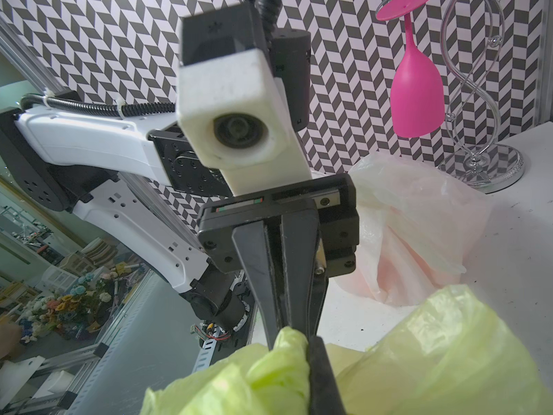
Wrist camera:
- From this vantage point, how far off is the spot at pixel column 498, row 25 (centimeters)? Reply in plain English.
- Somewhere near 42.7 cm.
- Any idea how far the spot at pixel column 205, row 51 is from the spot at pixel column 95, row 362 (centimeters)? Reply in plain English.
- Approximately 86.7 cm.
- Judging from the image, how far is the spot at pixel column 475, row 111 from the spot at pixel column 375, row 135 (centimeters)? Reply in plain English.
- roughly 21.3 cm
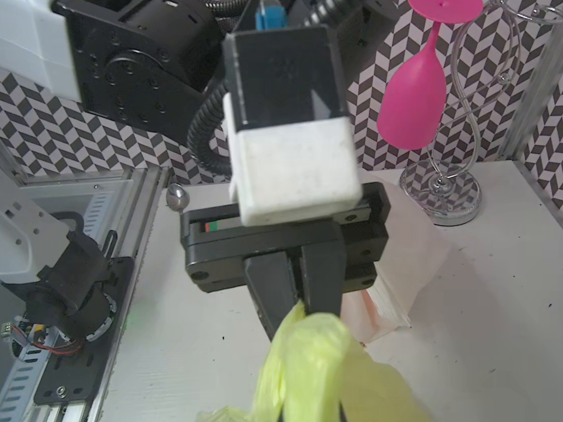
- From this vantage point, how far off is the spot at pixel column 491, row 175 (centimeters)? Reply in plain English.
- Somewhere near 66.9 cm.
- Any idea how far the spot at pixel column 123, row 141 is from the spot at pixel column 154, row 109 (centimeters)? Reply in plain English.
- Approximately 52.2 cm.
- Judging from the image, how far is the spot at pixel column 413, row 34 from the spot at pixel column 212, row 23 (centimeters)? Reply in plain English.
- roughly 45.2 cm
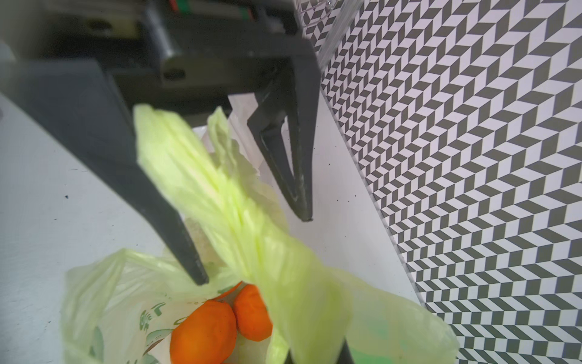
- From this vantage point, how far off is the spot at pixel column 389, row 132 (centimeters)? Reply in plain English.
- Somewhere near 52.4 cm.
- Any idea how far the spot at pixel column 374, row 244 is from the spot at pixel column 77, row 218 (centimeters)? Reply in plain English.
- Approximately 56.2 cm.
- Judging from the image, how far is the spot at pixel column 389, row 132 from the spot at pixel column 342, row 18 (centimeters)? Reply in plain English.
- roughly 34.0 cm
